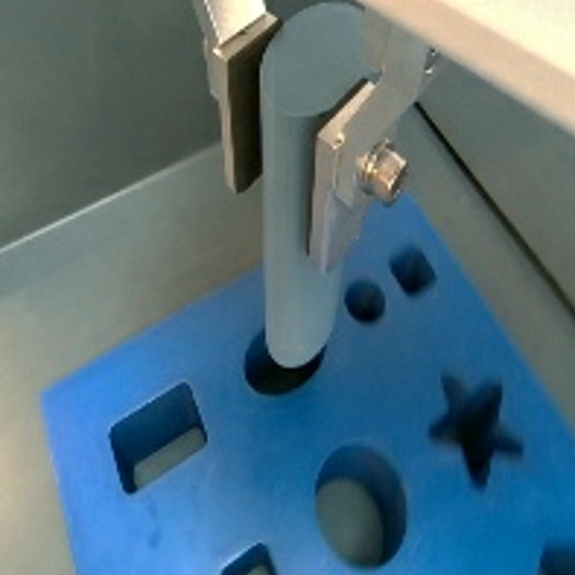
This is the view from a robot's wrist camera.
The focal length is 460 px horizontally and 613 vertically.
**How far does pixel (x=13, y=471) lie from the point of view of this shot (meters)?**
about 0.252 m

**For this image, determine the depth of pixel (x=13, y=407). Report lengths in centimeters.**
about 26.8 cm

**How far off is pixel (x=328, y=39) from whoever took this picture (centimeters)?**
about 12.9 cm

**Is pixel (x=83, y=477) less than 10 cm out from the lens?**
no

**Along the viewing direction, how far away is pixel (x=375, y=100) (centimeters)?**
about 10.5 cm

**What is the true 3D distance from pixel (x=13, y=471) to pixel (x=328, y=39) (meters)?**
about 0.247 m

